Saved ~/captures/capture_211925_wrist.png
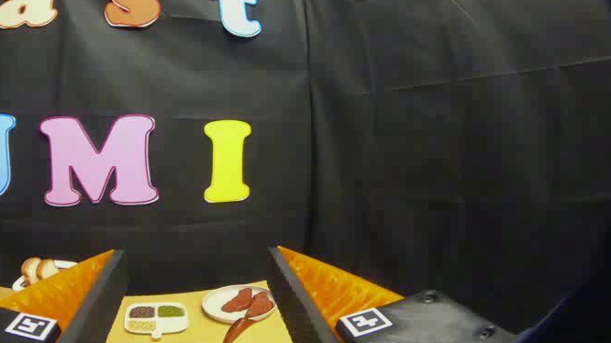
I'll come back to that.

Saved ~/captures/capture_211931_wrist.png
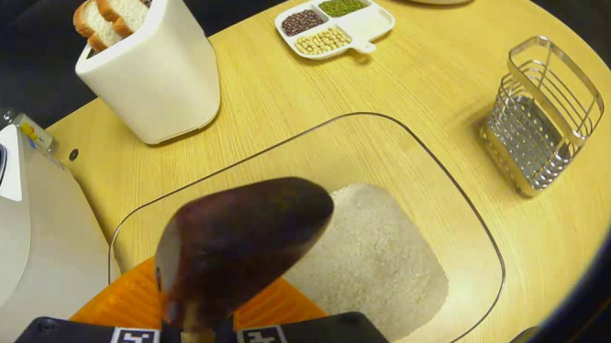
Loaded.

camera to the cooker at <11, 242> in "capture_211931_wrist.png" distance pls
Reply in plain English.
Roughly 123 millimeters.
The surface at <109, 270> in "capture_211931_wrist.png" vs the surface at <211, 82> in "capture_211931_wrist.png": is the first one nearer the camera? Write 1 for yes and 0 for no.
1
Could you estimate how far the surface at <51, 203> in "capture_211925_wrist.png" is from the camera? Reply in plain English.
About 635 millimeters from the camera.
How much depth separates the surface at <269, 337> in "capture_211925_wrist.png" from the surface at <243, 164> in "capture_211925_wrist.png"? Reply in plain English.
Just about 406 millimeters.
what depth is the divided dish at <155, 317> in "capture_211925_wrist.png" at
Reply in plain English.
About 622 millimeters.
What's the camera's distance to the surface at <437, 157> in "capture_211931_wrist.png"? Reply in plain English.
That's 278 millimeters.
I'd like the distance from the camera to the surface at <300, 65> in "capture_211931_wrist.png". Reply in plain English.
The depth is 393 millimeters.
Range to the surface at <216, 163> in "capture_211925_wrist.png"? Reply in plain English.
I'd say 954 millimeters.
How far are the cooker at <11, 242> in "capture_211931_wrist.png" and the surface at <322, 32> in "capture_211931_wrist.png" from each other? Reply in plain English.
Just about 471 millimeters.
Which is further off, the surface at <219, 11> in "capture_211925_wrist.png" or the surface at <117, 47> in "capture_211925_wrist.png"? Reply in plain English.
The surface at <219, 11> in "capture_211925_wrist.png" is deeper.
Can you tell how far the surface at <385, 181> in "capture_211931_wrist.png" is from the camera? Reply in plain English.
It's about 279 millimeters away.
